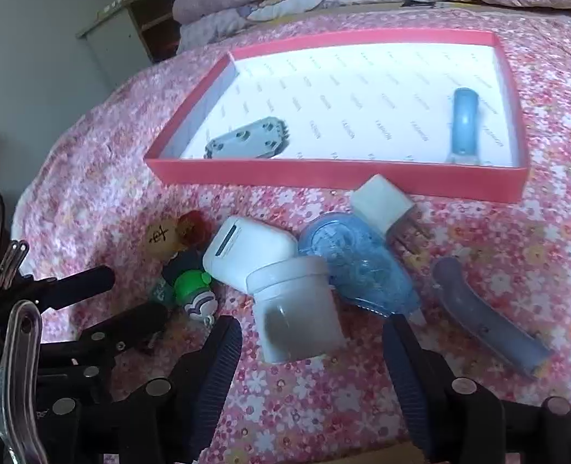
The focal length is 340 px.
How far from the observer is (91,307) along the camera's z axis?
0.238 metres

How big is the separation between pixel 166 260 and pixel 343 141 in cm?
15.5

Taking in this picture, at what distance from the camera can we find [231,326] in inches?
4.40

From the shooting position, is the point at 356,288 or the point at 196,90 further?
the point at 196,90

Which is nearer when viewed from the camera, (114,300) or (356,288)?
(356,288)

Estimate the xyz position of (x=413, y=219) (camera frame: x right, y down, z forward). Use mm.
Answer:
(69, -7, 171)

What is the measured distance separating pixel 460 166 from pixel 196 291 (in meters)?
0.163

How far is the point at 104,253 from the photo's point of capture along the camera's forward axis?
10.36 inches

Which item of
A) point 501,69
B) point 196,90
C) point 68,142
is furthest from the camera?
point 68,142

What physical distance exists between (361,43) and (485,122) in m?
0.148

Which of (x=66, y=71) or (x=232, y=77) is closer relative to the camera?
(x=232, y=77)

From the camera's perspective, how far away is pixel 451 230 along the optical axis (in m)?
0.171

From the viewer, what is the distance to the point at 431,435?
0.060 meters

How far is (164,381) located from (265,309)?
0.221 feet

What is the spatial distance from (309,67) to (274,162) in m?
0.167

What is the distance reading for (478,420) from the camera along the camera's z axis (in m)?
0.058

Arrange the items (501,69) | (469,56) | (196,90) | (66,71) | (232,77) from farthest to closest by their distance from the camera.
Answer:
1. (66,71)
2. (232,77)
3. (196,90)
4. (469,56)
5. (501,69)

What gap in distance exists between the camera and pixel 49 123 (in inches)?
47.58

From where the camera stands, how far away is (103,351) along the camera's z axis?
0.457ft

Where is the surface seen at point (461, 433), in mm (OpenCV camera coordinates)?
(39, 46, 58)

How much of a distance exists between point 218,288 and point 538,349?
182 millimetres

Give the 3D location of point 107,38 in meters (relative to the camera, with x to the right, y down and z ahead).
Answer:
(-0.861, -0.905, 1.232)

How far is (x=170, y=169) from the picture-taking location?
0.256 meters
